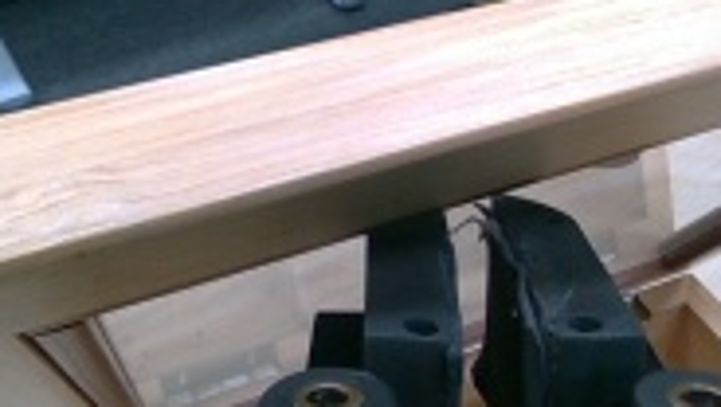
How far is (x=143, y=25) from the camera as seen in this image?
1.93 m

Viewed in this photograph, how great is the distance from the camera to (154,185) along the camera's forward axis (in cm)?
7.8

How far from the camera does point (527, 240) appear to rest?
3.72 inches

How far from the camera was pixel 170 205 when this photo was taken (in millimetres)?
77

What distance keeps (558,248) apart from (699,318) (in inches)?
9.81

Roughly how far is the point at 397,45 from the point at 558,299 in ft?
0.10

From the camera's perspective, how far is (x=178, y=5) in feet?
6.53

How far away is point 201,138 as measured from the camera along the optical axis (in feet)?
0.26

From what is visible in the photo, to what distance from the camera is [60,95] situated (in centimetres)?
171.8

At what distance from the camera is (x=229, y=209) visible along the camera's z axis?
3.06 inches

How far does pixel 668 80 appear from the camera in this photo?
0.09 meters

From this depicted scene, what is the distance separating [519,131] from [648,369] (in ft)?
0.09

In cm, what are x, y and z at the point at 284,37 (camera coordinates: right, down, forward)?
(-16.5, -36.3, 187.7)

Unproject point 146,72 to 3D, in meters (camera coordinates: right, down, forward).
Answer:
(-0.438, -0.270, 1.778)

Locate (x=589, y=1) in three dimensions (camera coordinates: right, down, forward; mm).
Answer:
(25, -22, 91)

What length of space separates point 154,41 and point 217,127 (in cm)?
187.1
